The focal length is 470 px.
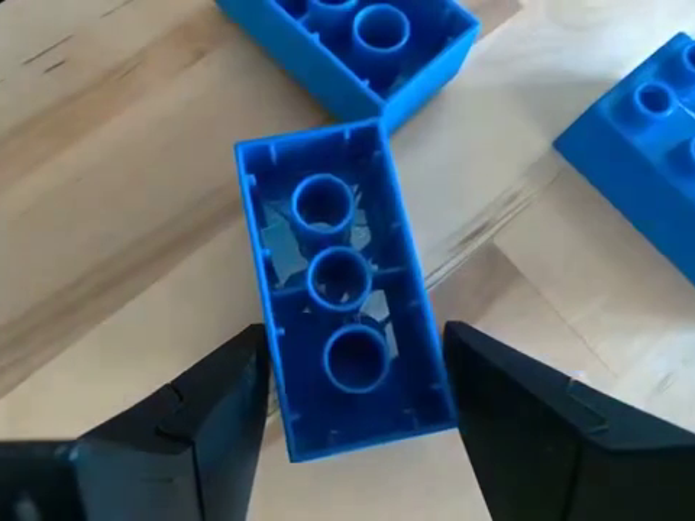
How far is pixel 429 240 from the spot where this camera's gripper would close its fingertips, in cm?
3.0

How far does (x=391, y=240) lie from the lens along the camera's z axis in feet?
0.317

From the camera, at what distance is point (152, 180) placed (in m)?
0.114

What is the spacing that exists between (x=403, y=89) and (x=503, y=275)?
0.050 metres

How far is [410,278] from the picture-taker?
0.304 ft

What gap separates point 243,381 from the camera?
0.263ft

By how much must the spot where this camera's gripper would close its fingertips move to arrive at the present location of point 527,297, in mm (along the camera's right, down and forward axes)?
(40, -10, 6)

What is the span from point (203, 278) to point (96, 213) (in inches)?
1.24

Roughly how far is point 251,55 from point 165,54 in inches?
0.90

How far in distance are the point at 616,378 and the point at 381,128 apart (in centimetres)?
8.0

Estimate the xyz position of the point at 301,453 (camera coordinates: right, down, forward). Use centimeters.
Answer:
(-0.8, 3.5, 8.4)

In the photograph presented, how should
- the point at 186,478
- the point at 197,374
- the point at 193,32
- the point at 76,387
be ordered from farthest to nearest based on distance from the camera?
the point at 193,32, the point at 76,387, the point at 197,374, the point at 186,478

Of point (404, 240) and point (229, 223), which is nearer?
point (404, 240)

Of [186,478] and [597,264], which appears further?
[597,264]

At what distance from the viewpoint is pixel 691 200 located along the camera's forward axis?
4.24 inches

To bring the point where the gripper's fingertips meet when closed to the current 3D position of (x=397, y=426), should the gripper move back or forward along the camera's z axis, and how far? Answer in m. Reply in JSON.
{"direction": "back", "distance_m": 0.019}

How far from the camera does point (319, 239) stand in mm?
94

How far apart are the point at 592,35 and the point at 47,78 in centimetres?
14.9

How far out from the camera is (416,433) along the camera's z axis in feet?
0.282

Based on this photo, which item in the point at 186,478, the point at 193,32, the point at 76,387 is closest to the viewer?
the point at 186,478

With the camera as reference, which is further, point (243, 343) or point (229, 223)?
point (229, 223)

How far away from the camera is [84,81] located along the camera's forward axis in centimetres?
11.9

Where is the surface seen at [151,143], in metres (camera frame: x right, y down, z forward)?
(-0.050, -0.030, 0.116)

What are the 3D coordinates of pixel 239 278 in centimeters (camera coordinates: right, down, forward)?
(-2.6, 0.4, 11.0)

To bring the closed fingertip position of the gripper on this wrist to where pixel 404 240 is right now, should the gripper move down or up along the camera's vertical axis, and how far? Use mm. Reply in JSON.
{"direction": "up", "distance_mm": 23}

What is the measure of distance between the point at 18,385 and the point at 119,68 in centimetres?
8.3

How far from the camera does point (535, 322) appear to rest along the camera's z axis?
0.376 ft
